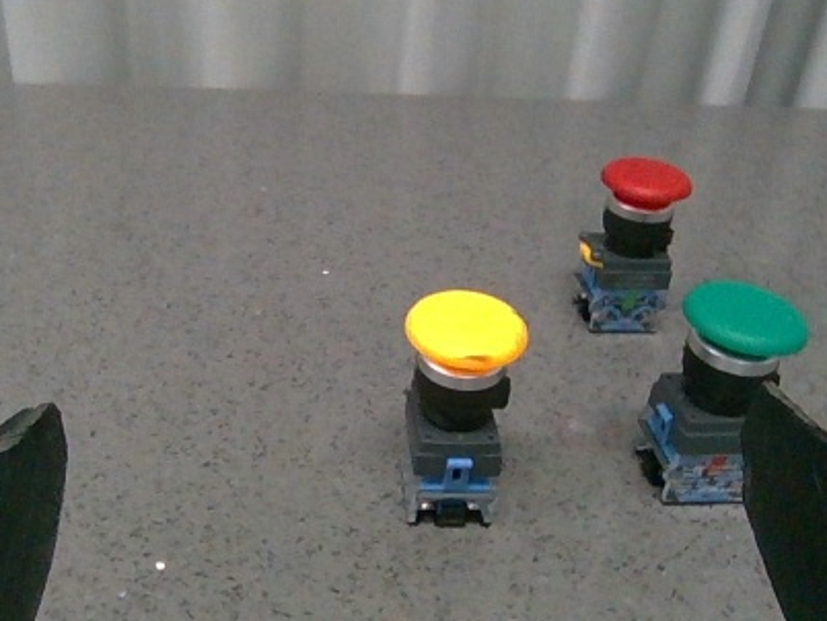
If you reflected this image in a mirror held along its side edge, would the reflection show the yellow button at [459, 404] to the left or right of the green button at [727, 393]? right
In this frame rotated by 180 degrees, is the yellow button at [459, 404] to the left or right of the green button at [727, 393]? right
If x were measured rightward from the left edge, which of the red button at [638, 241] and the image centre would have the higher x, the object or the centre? the object
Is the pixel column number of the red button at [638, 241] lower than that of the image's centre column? no
